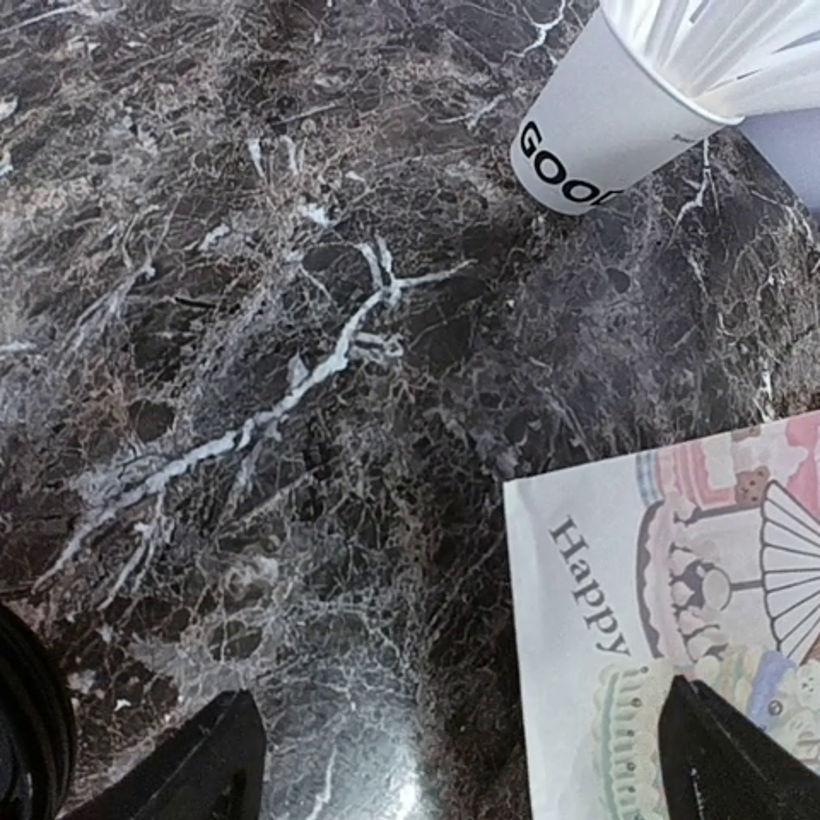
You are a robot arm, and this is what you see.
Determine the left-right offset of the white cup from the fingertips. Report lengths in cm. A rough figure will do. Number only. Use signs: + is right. 7
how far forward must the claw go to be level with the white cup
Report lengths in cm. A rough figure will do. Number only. 21
